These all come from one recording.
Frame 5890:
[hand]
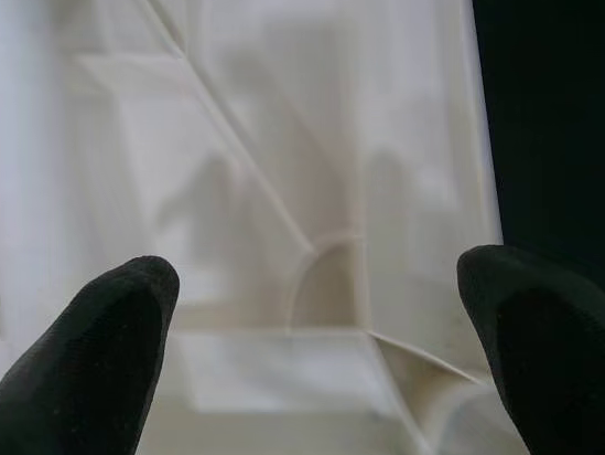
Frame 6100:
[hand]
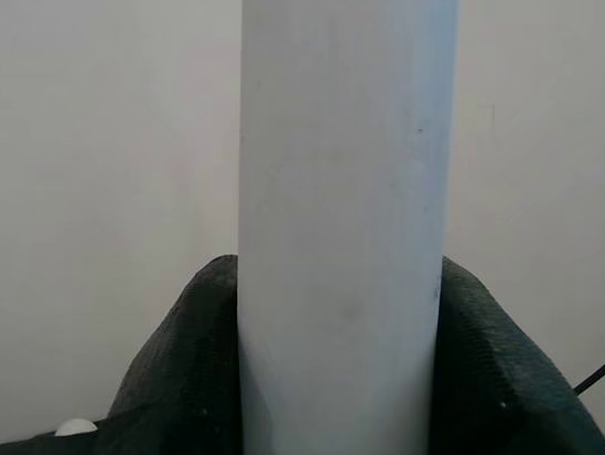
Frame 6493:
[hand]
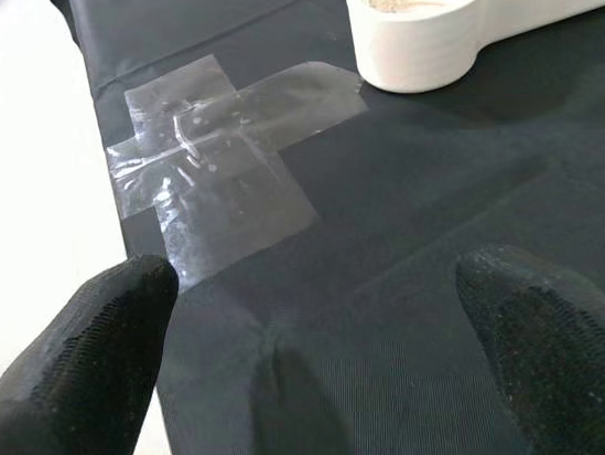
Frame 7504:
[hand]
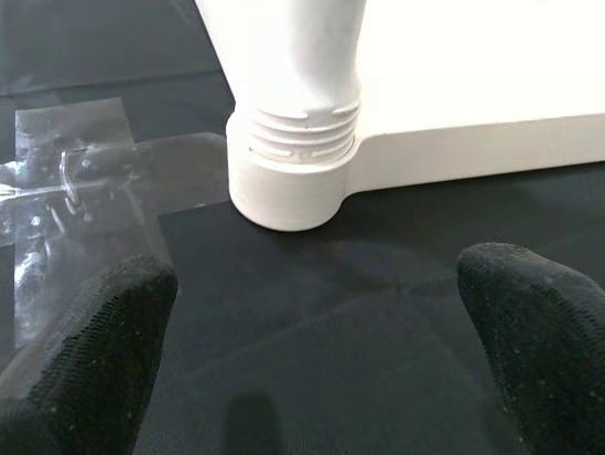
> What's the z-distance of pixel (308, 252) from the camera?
Approx. 193 mm.
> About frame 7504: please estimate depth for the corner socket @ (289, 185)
Approx. 179 mm.
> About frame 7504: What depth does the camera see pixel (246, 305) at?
Approx. 170 mm.
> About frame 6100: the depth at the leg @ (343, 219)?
Approx. 62 mm.
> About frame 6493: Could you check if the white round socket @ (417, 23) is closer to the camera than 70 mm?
No.
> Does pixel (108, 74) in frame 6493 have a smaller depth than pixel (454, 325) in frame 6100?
No.
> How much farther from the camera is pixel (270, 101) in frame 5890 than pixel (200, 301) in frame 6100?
157 mm.
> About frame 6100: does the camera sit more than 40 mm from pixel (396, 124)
Yes.
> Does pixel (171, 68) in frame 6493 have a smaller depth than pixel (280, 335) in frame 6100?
No.
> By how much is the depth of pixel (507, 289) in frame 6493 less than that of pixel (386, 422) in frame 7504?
67 mm.
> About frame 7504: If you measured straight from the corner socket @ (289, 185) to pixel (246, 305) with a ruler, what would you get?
Approx. 51 mm.
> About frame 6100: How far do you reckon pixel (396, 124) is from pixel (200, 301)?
Approx. 41 mm.
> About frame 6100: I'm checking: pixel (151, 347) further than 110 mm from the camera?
No.
